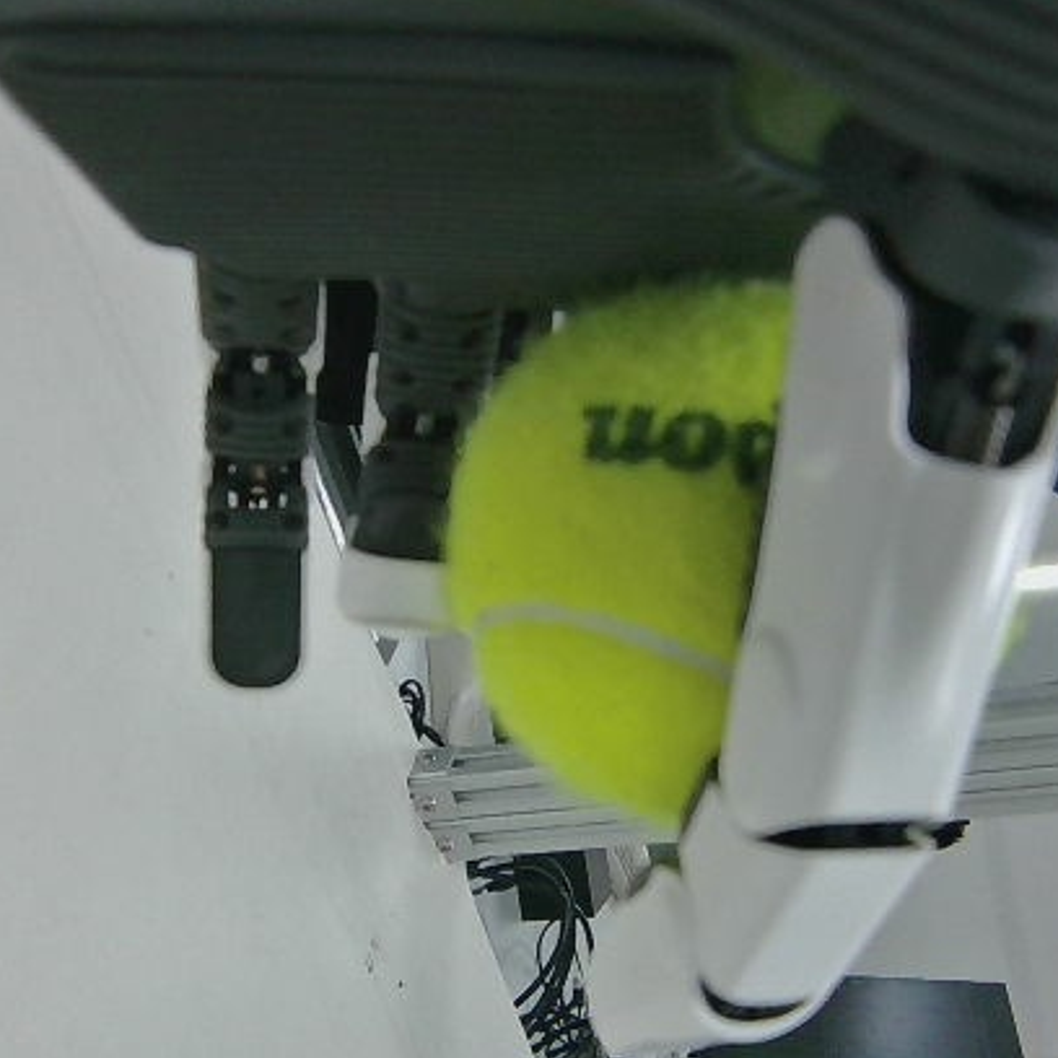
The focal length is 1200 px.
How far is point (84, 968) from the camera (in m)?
0.401
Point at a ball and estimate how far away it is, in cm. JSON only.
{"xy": [628, 569], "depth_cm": 10.1}
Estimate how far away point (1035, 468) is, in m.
0.079
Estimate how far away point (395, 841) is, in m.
0.672
